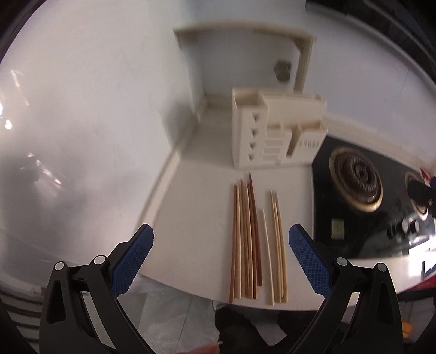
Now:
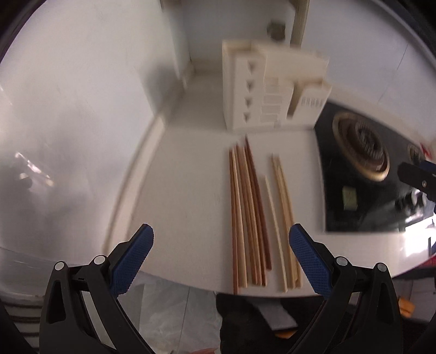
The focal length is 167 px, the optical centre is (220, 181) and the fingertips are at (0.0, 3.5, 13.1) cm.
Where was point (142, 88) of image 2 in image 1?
[162, 125]
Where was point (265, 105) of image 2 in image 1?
[267, 148]
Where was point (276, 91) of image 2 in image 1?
[276, 136]
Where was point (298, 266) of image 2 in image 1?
[285, 284]
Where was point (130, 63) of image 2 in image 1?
[152, 106]
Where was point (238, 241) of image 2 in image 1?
[236, 260]
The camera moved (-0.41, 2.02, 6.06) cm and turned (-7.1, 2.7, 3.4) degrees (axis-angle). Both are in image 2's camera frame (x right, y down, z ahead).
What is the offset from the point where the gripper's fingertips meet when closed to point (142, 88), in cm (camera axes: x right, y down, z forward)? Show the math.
Match in image 1: (162, 125)
Lens distortion: too large to triangulate
Depth by eye ≈ 23.9 cm
Right of the camera ≈ -13.8 cm
Down from the camera ≈ -16.5 cm
From the fingertips = (right, down, depth) − fingertips = (-13.8, -16.5, 23.9) − (0.0, 3.5, 13.1) = (-13.8, -20.0, 10.8) cm
Between the fingers? no
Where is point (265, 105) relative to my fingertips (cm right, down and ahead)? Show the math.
Match in image 1: (267, 148)
Lens distortion: too large to triangulate
Depth by eye ≈ 28.0 cm
Right of the camera ≈ 8.5 cm
Down from the camera ≈ -14.1 cm
From the fingertips = (right, down, depth) − fingertips = (8.5, -14.1, 28.0) − (0.0, 3.5, 13.1) = (8.5, -17.6, 14.9) cm
Between the fingers? no
